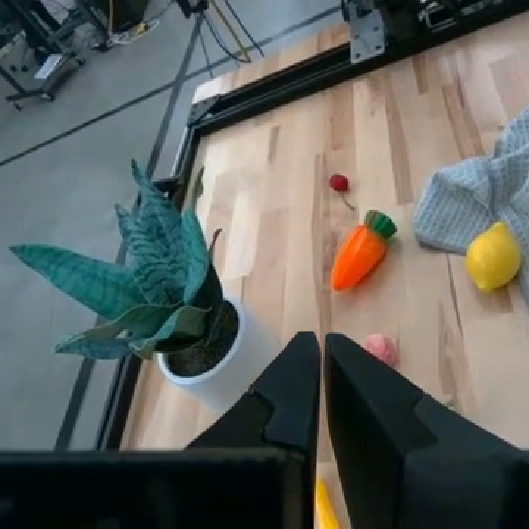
> In the camera view, does sliding the black frame rail at (329,68) away from the lemon at (494,252) mean moving it left or right?
left
> A robot must reject the incorrect claim about distance to the camera. Which does it reject: the lemon at (494,252) is nearer or the black frame rail at (329,68) is nearer?
the black frame rail is nearer
> Which side of the photo, bottom or top, should a crop start from so that the black frame rail at (329,68) disappears before the lemon at (494,252)?
top
> Scanning the image from left to right, is the black frame rail at (329,68) passed before the lemon at (494,252)?
yes
